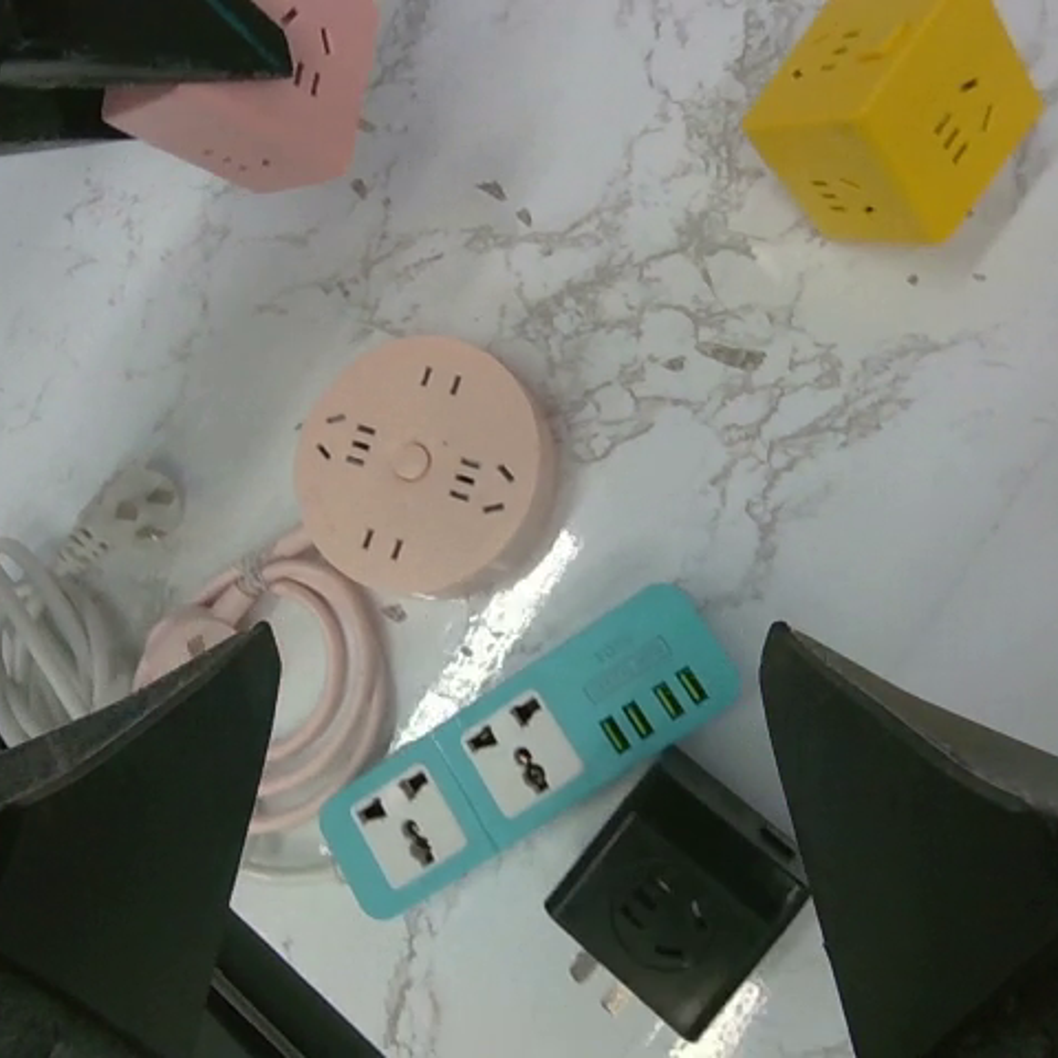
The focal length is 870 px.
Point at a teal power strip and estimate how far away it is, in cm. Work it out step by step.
Pixel: (646, 673)
Opposite edges: (342, 873), (709, 633)
Apparent size = sqrt((709 - 342)^2 + (873 - 633)^2) = 439 px
Physical size ≈ 15.8 cm
Distance from the camera = focal length * physical size / apparent size = 870 * 15.8 / 439 = 31.3 cm
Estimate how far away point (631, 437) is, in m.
0.34
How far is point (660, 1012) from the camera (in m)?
0.25
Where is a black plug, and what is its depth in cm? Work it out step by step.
Pixel: (686, 891)
Opposite edges: (595, 840), (753, 967)
Apparent size = sqrt((753 - 595)^2 + (967 - 840)^2) = 203 px
Physical size ≈ 5.7 cm
Distance from the camera = focal length * physical size / apparent size = 870 * 5.7 / 203 = 24.4 cm
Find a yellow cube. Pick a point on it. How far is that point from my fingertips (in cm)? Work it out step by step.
Where the fingertips would meet: at (516, 651), depth ≈ 14.9 cm
Yellow cube: at (900, 104), depth ≈ 25.5 cm
Ahead = object depth - fingertip depth = 25.5 - 14.9 = 10.6 cm
Right of the fingertips ≈ 11.3 cm
Down from the fingertips ≈ -14.8 cm
Straight-line distance = sqrt(ahead^2 + right^2 + down^2) = sqrt(10.6^2 + 11.3^2 + (-14.8)^2) = 21.4 cm
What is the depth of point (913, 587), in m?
0.31
